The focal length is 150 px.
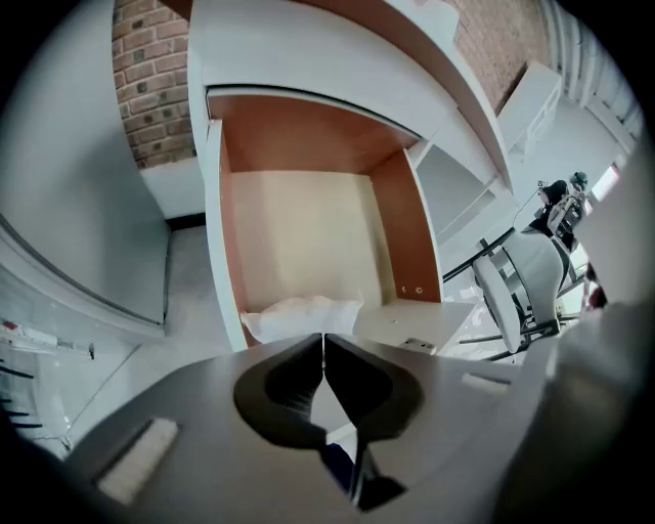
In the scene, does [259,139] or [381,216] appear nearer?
[259,139]

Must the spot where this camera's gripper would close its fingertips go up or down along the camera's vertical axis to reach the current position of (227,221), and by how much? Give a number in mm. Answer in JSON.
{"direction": "up", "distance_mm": 95}

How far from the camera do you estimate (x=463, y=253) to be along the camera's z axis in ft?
3.62

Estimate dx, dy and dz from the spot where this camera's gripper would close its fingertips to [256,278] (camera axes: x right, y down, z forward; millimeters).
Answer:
(-103, -28, 93)

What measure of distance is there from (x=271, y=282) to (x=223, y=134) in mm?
195

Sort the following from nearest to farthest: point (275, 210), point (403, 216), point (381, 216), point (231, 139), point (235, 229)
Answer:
point (231, 139) < point (235, 229) < point (275, 210) < point (403, 216) < point (381, 216)

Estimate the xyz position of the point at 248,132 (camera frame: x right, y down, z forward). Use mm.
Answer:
(-89, -147, 137)

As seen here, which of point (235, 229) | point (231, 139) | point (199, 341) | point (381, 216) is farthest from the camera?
point (199, 341)

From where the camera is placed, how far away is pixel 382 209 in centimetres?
30.1

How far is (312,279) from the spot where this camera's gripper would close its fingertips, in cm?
13.1

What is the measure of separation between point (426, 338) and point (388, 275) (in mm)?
160

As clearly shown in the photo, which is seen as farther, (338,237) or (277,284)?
(338,237)

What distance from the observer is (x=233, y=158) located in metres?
0.17

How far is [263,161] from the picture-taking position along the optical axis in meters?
0.20

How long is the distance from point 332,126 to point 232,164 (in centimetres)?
14.5

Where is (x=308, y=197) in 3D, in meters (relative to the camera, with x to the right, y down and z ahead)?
(-0.028, -0.107, 0.249)

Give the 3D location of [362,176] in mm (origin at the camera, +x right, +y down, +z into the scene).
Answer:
(80, -180, 303)

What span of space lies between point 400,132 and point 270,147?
0.19 meters

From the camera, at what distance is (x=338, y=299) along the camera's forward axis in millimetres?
250

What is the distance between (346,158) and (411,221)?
158 mm

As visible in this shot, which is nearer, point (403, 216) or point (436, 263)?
point (436, 263)

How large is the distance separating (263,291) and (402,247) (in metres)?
0.25

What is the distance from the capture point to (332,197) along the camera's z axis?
0.27 metres

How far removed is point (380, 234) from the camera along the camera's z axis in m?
0.30

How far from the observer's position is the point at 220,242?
4.19 inches

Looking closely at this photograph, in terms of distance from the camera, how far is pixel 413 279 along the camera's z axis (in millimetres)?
261

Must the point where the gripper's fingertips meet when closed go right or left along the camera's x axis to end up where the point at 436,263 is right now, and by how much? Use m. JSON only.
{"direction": "right", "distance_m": 0.172}
